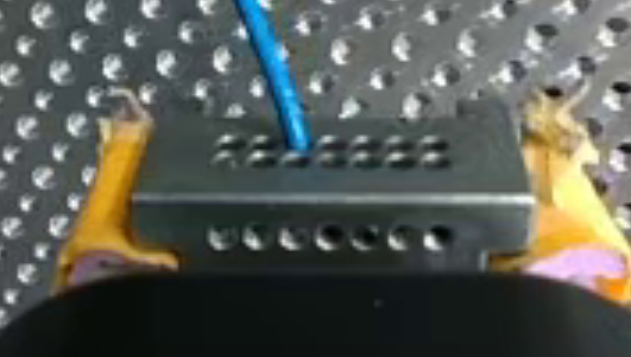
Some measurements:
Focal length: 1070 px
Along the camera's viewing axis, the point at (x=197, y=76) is 0.349 m out.
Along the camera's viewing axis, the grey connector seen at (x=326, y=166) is 0.115 m out.
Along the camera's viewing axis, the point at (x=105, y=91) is 0.362 m out.
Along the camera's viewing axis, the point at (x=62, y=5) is 0.351 m out.
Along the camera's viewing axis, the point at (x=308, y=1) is 0.325 m out.
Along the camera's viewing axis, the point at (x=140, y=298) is 0.088 m out.
